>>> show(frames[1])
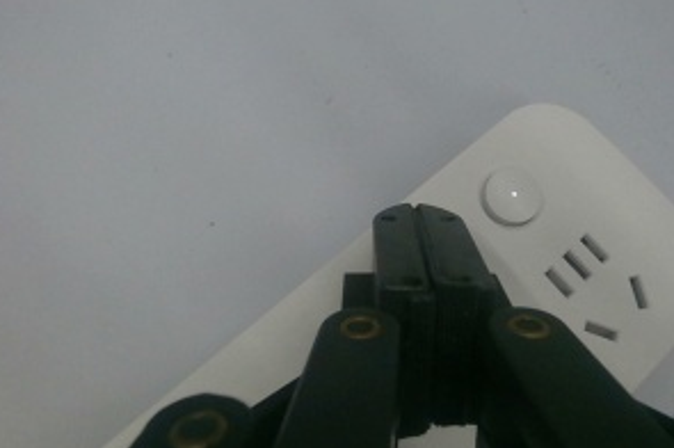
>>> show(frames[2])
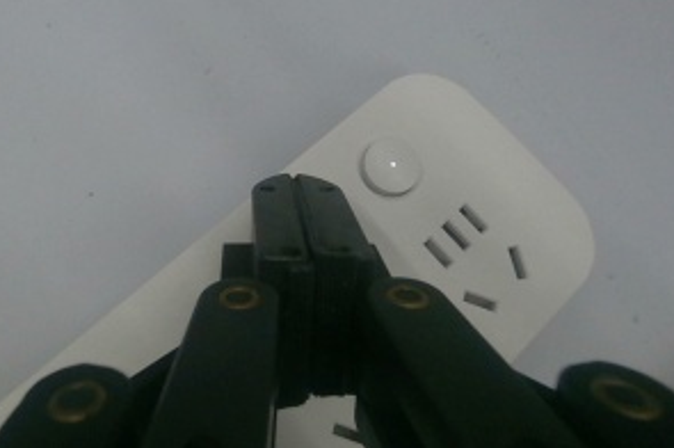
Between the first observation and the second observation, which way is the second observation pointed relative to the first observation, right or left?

Right

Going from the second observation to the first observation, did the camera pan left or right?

Left

